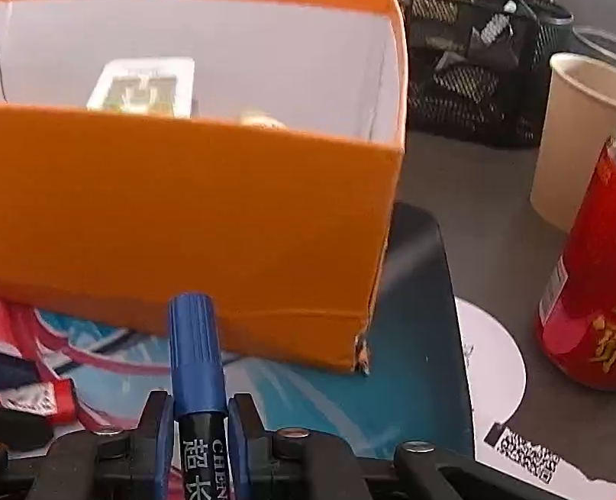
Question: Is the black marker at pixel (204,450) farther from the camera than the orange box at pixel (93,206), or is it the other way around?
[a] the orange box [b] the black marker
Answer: a

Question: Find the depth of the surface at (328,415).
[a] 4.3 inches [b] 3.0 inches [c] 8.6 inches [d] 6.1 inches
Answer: c

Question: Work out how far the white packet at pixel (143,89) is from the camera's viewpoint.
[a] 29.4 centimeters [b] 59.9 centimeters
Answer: a

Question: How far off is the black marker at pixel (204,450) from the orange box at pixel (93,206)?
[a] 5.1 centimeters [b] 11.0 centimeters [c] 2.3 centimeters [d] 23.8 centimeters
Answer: b

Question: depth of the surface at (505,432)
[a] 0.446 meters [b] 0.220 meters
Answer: b

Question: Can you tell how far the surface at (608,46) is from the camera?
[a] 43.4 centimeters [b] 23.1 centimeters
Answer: a

